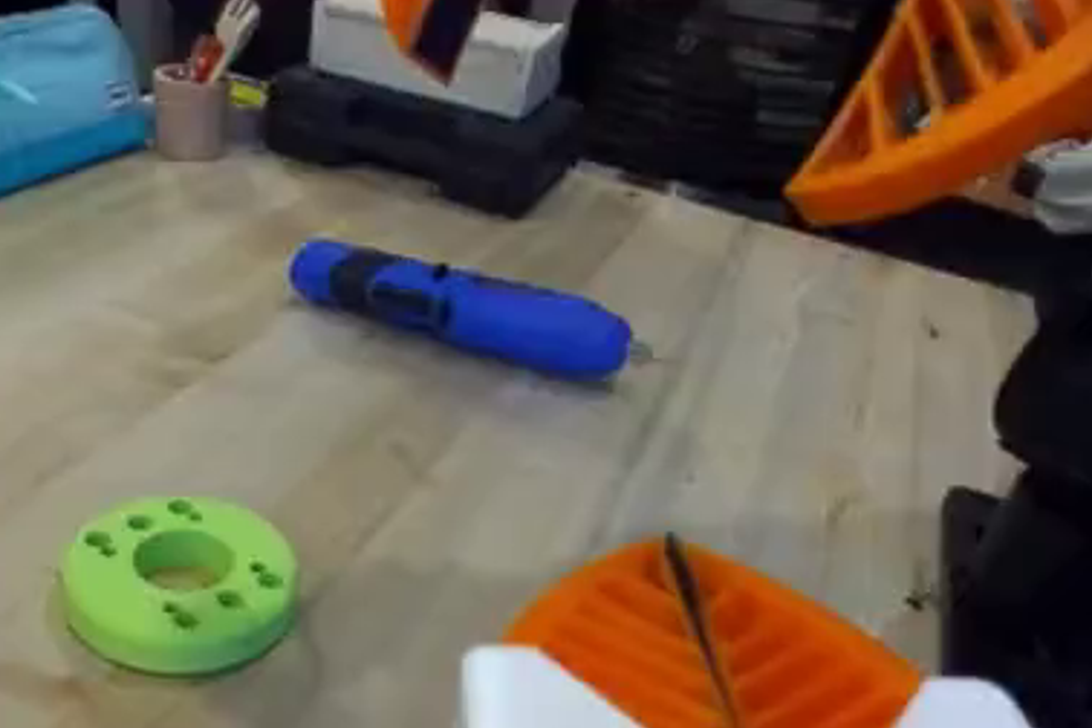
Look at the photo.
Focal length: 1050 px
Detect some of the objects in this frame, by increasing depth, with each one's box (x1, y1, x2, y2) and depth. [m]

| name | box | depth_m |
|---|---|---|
| green plastic ring | [61, 497, 298, 676] | 0.413 |
| blue electric screwdriver | [289, 240, 633, 381] | 0.588 |
| beige pen cup | [153, 64, 228, 162] | 0.806 |
| black plastic case | [263, 66, 581, 217] | 0.813 |

